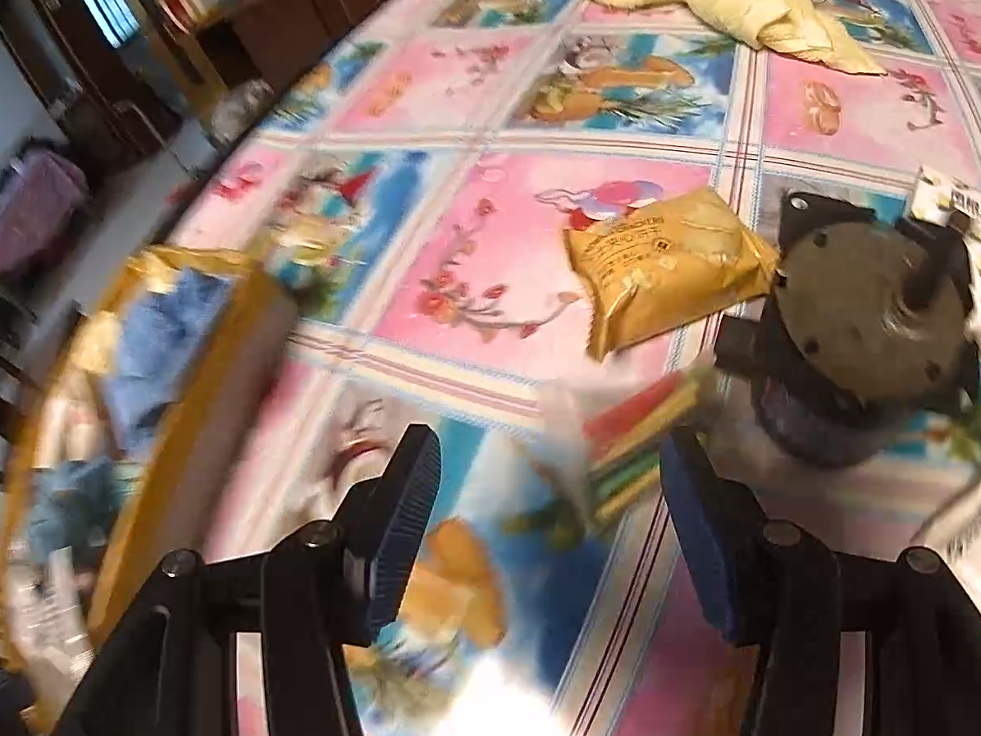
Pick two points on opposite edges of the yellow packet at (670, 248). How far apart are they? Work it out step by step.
Actual span ≈ 4.8 cm
Edge pixels: (660, 199), (687, 325)
Span in pixels = √((687 - 660)² + (325 - 199)²) = 129 px
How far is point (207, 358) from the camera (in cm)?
17.5
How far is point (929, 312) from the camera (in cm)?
10.0
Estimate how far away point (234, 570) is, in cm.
6.8
